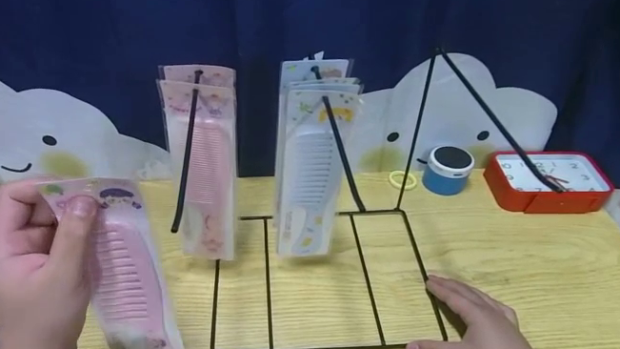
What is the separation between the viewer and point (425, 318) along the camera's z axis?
1.712 ft

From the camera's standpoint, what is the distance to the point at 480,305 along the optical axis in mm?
488

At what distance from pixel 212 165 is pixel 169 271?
0.649 ft

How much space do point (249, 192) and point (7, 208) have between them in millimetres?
407

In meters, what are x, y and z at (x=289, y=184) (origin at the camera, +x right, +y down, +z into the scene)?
(-0.020, 0.011, 0.447)

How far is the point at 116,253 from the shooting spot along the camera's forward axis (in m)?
0.306

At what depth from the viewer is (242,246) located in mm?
587

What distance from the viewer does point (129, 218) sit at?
29.3 cm

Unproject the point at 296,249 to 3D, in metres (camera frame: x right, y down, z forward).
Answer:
(-0.017, 0.098, 0.537)

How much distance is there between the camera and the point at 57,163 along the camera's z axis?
0.633 m

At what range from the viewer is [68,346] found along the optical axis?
290mm

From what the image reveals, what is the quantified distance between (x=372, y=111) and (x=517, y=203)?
0.249 m

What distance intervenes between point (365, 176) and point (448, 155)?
124 millimetres

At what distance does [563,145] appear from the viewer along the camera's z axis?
71.9 centimetres

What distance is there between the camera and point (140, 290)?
0.326 meters

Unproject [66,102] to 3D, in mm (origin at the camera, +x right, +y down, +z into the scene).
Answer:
(-310, -101, 562)

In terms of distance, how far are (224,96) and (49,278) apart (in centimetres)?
20.6
